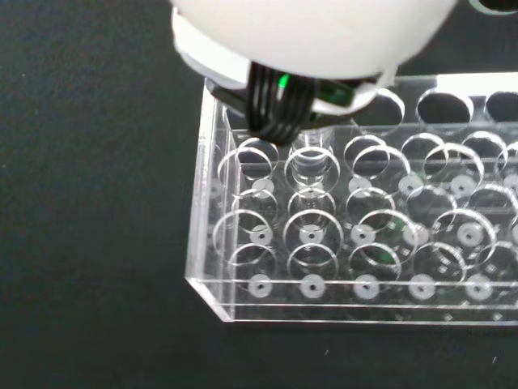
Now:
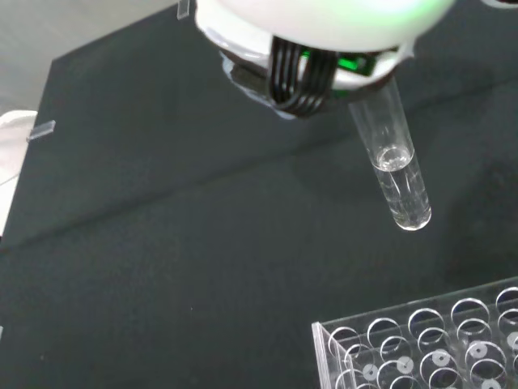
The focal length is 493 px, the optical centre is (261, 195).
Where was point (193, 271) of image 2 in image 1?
[42, 22]
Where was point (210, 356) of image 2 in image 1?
[40, 134]
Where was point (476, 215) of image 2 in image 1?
[448, 34]
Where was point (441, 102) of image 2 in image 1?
out of view
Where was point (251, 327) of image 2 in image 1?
[111, 108]
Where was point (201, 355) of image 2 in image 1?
[28, 130]
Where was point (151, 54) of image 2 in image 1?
out of view
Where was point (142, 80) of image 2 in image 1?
out of view
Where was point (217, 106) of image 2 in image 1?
out of view
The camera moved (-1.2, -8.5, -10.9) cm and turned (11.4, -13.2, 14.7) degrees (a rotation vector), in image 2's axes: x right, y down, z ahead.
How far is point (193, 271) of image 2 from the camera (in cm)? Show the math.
In image 1: (42, 22)
Lens distortion: small
With the camera's turn undone = (42, 22) rotated by (-11.4, 13.2, -14.7) degrees = (152, 174)
Disparity in y = 174 - 271 = -97 px
Pixels from centre = 174 - 195 = -21 px
Depth = (focal length × move down - pixels from centre × move ahead) / disparity = (493 × (-8.5) - (-21) × (-10.9)) / (-97) = (-4190.5 - 228.9) / (-97) = -4419.4 / (-97) = 45.6 cm
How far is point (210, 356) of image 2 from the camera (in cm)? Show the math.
In image 1: (40, 134)
Lens distortion: small
With the camera's turn undone = (40, 134) rotated by (-11.4, 13.2, -14.7) degrees = (169, 273)
Disparity in y = 273 - 356 = -83 px
Pixels from centre = 273 - 195 = 78 px
Depth = (focal length × move down - pixels from centre × move ahead) / disparity = (493 × (-8.5) - 78 × (-10.9)) / (-83) = (-4190.5 - (-850.2)) / (-83) = -3340.3 / (-83) = 40.2 cm
